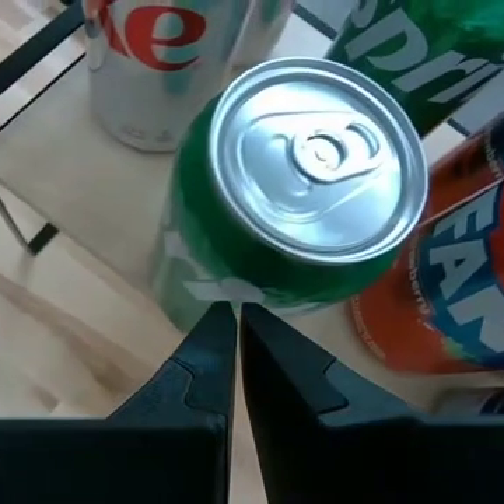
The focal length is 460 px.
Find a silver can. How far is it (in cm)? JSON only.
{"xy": [160, 42], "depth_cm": 15.7}
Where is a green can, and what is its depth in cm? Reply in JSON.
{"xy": [431, 46], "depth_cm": 16.2}
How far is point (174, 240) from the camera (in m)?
0.13
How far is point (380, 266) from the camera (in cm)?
10.9
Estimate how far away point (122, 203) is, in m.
0.22
